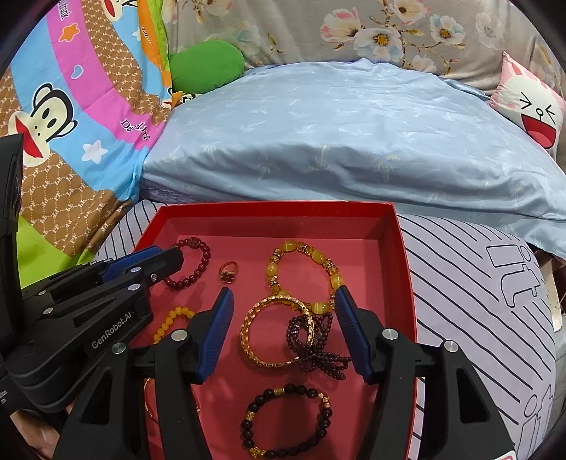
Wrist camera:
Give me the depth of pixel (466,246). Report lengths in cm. Roughly 17.7 cm
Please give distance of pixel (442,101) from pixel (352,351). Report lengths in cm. Roughly 69.0 cm
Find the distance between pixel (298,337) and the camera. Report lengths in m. Roughly 0.157 m
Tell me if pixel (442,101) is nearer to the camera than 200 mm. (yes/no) No
